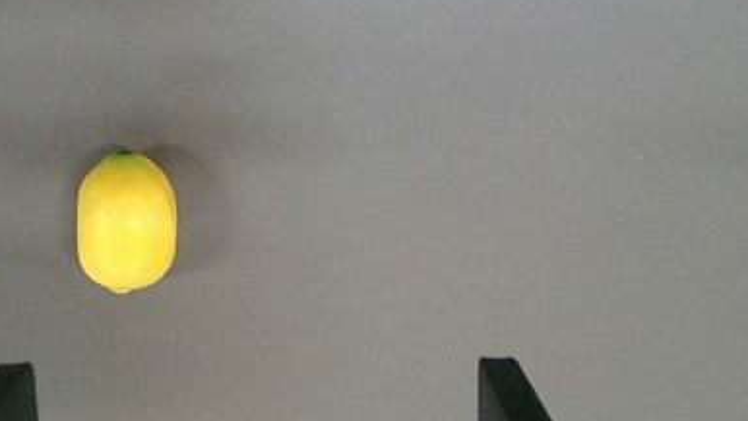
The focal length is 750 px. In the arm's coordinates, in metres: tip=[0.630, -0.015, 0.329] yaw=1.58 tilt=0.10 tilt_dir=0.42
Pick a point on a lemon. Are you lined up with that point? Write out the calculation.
Lemon: at (128, 202)
Going straight down, the gripper lands at: (265, 89)
Gap right in the image ≈ -0.082 m
Gap up in the image ≈ -0.055 m
Image right, in the arm's axes = (cos(yaw), sin(yaw)) = (cos(1.58), sin(1.58)) = (-0.009, 1.000)
Image up, in the arm's axes = (-sin(yaw), cos(yaw)) = (-1.000, -0.009)
Move = gap right × image right + gap up × image up = -0.082 × (-0.009, 1.000) + (-0.055) × (-1.000, -0.009) = (0.056, -0.082) m
Target = tip + move = (0.630, -0.015) + (0.056, -0.082) = (0.686, -0.097) m
Distance to move = √(0.056² + (-0.082)²) = 0.099 m
Lined up (within 0.02 m)? 0.099 ≥ 0.02, so no
